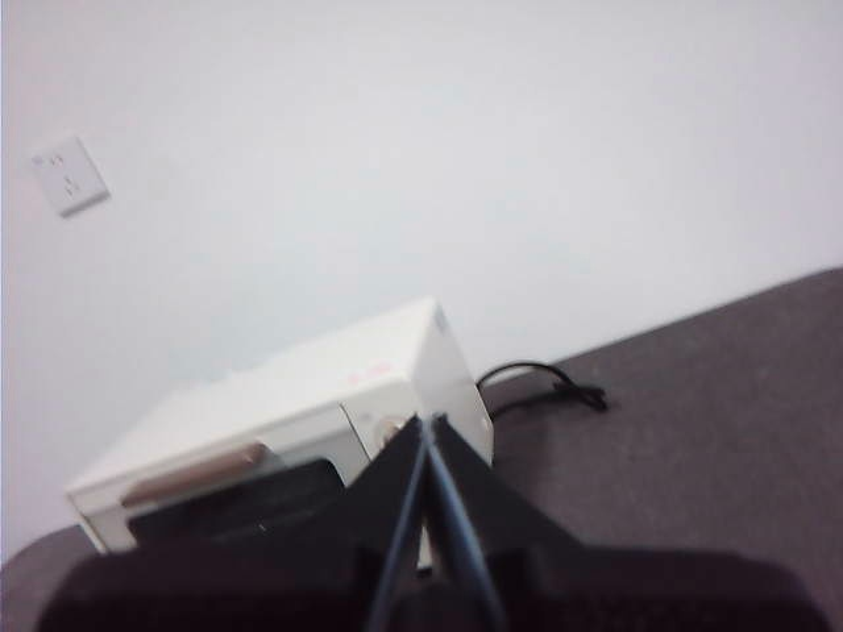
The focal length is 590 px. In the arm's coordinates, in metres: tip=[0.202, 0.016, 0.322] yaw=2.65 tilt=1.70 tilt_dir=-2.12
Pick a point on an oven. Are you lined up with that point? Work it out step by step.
Oven: at (315, 383)
Spot straight below the gripper: below the picture
Gap right in the picture ≈ -0.142 m
Gap up in the picture ≈ 0.392 m
Picture right, in the arm's axes = (cos(yaw), sin(yaw)) = (cos(2.65), sin(2.65)) = (-0.882, 0.472)
Picture up, in the arm's axes = (-sin(yaw), cos(yaw)) = (-0.472, -0.882)
Move = gap right × picture right + gap up × picture up = -0.142 × (-0.882, 0.472) + 0.392 × (-0.472, -0.882) = (-0.060, -0.413) m
Goal = tip + move = (0.202, 0.016) + (-0.060, -0.413) = (0.142, -0.397) m
Length of the move = √((-0.060)² + (-0.413)²) = 0.417 m
Lined up (within 0.02 m)? 0.417 ≥ 0.02, so no
